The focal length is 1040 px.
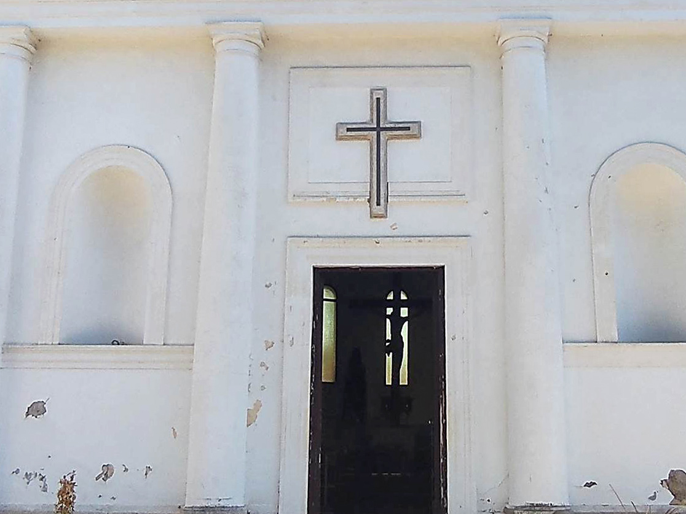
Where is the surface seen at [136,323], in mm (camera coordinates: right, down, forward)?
(-1910, 610, 9766)

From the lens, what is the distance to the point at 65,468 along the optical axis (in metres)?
9.13

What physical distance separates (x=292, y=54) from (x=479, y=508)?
4442mm

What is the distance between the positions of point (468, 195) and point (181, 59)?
3.02 m

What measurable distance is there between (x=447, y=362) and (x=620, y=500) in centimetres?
182

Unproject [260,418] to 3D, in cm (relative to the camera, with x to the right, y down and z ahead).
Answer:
(-70, 138, 908)

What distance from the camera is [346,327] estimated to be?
11.9 meters

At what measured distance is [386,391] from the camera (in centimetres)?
1189

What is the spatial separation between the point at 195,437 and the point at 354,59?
3.74 m

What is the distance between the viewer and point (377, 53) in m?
9.73

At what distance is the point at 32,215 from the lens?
31.6 feet

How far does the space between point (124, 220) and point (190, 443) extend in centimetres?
246

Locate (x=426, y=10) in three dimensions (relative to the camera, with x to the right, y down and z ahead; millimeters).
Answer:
(773, -2265, 9392)

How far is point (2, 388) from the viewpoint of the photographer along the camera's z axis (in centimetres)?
931

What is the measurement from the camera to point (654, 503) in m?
8.66

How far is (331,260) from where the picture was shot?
30.7 feet

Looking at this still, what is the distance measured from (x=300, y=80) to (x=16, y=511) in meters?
4.55

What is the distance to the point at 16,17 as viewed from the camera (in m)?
9.61
